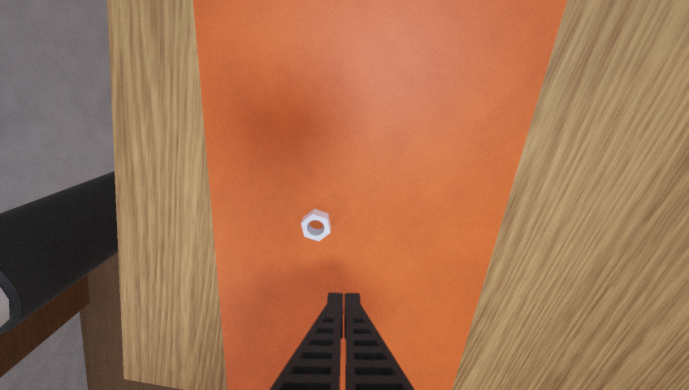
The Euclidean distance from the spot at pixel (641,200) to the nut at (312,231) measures 0.240 meters.
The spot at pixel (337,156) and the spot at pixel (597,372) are 0.313 meters apart.
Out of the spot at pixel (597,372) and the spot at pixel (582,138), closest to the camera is the spot at pixel (582,138).
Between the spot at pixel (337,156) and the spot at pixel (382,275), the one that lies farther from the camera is the spot at pixel (382,275).
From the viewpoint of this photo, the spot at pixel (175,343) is 0.270 meters away.
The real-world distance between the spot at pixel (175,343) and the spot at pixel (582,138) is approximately 0.367 meters.
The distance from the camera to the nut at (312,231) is 0.221 meters.
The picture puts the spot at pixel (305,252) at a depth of 0.233 meters.
